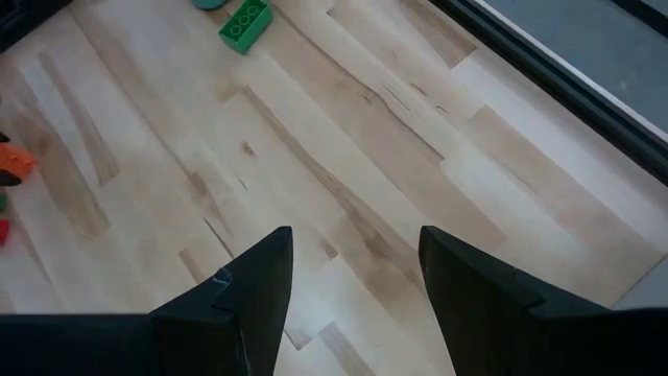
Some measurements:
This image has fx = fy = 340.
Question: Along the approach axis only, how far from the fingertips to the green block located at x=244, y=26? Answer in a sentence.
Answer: Measured along the approach axis, the fingertips are short of the green block located at x=244, y=26 by 34.8 centimetres.

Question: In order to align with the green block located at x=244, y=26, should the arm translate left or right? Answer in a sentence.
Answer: For alignment with the green block located at x=244, y=26, the direction of travel is left.

